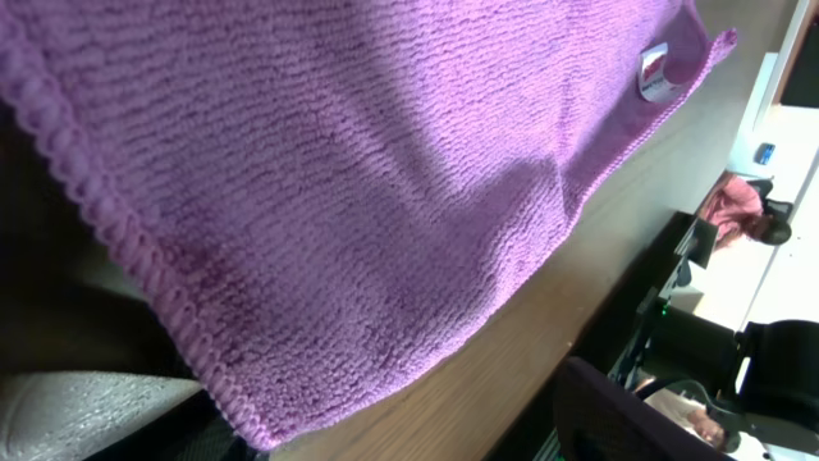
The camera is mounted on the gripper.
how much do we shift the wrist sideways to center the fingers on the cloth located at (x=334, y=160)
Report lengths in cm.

left by 1.5 centimeters

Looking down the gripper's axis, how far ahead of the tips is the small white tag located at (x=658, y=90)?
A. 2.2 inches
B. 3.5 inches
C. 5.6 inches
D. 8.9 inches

C

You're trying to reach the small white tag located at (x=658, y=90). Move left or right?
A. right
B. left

A

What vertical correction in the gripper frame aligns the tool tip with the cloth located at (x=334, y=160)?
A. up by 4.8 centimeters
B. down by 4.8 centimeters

A

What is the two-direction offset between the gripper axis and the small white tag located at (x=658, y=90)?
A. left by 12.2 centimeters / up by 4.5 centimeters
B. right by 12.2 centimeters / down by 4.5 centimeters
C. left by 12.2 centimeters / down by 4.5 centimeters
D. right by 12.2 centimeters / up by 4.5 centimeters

D

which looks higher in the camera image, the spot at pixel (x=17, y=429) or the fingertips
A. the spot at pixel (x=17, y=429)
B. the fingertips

B

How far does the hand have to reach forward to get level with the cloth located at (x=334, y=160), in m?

0.012 meters

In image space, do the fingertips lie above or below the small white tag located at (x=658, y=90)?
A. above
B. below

B

